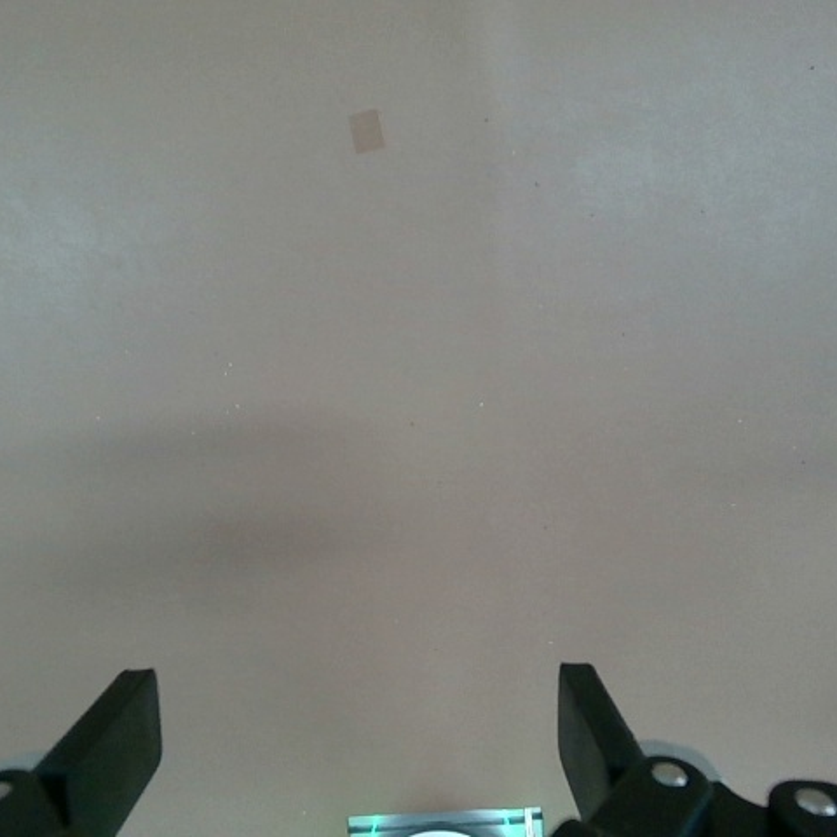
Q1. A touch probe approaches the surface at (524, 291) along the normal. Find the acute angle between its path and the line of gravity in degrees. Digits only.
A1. 0

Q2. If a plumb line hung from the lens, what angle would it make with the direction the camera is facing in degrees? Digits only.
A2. 12

